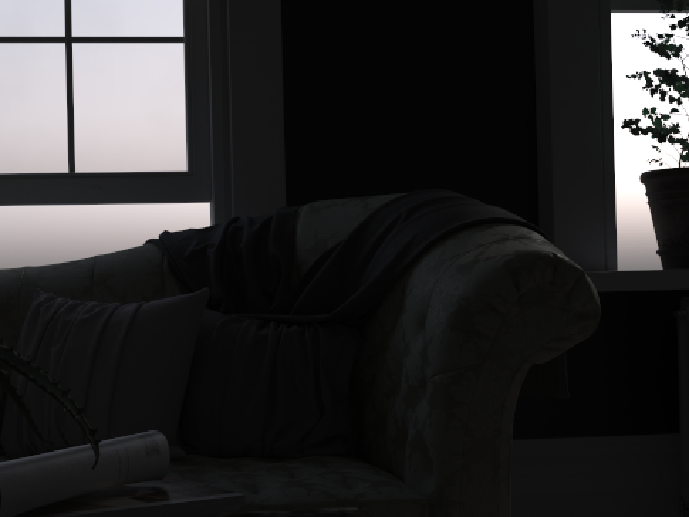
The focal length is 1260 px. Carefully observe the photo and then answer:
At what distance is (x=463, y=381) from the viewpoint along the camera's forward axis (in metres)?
2.74

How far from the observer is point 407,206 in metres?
3.35

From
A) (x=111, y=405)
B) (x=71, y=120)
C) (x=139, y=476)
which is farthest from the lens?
(x=71, y=120)

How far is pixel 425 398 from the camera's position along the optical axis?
2903 mm

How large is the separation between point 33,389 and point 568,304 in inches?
54.1

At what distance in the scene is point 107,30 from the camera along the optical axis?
4.21 metres

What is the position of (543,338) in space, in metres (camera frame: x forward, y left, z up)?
(2.77, -0.42, -0.17)

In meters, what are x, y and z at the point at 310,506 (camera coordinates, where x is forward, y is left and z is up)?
(2.67, 0.07, -0.53)

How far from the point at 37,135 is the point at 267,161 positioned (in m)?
0.78

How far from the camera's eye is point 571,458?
454 centimetres

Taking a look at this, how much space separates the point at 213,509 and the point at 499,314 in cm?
148

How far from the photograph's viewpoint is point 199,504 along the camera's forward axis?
134cm

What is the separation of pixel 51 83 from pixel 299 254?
121cm

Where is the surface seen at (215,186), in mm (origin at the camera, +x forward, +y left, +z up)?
(4198, 432, 240)

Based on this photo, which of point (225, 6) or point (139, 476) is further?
point (225, 6)

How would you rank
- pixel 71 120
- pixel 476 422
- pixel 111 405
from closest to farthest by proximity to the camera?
pixel 476 422
pixel 111 405
pixel 71 120

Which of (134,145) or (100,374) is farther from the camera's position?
(134,145)

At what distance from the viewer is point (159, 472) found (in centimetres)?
143

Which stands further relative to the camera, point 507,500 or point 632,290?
point 632,290

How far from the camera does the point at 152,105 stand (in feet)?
13.9

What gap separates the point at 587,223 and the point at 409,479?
72.7 inches

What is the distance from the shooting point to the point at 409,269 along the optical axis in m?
3.16

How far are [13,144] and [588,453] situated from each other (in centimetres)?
228
